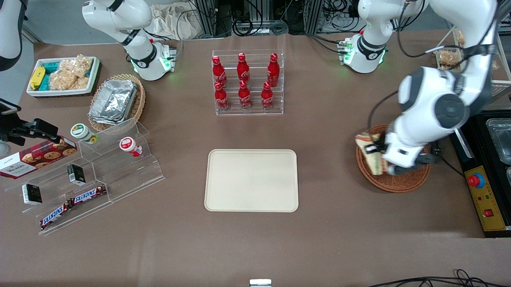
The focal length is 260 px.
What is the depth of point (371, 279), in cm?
92.8
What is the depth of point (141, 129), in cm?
118.9
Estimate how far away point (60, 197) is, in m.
1.08
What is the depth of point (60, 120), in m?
1.22
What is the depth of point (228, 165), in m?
1.10
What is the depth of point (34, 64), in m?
1.29
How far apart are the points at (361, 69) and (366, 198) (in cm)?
60.4
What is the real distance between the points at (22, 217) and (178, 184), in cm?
63.9
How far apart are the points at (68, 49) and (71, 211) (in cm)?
88.0
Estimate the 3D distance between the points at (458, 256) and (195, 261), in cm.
95.0
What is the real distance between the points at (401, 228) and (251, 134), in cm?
69.1
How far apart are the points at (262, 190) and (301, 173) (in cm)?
17.6
